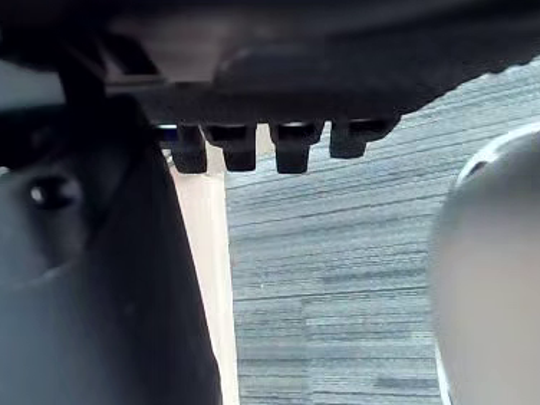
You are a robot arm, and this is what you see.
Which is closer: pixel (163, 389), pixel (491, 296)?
pixel (163, 389)
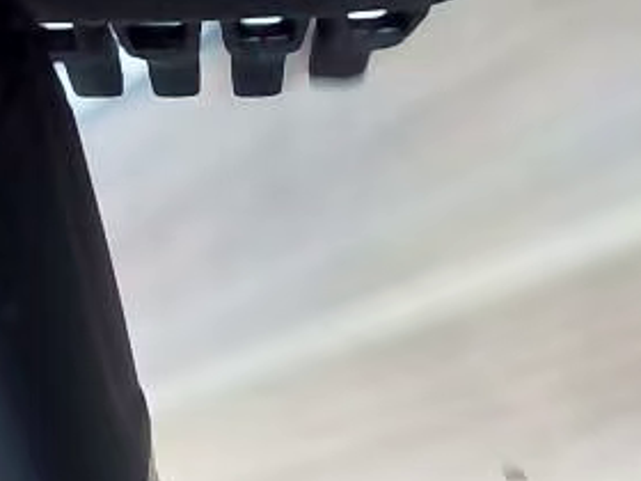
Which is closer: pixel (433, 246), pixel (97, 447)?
pixel (97, 447)
